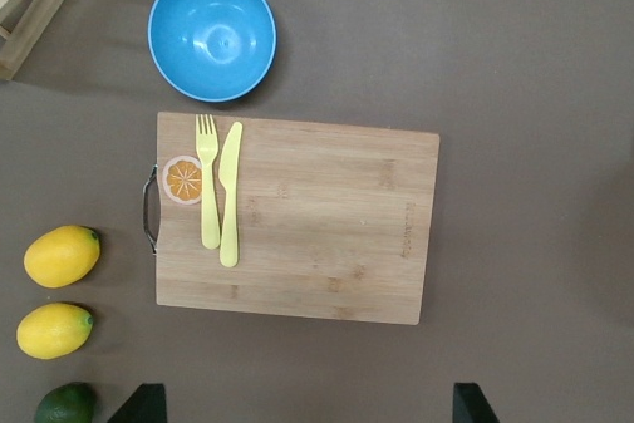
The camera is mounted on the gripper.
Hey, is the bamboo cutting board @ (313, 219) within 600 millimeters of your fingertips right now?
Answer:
Yep
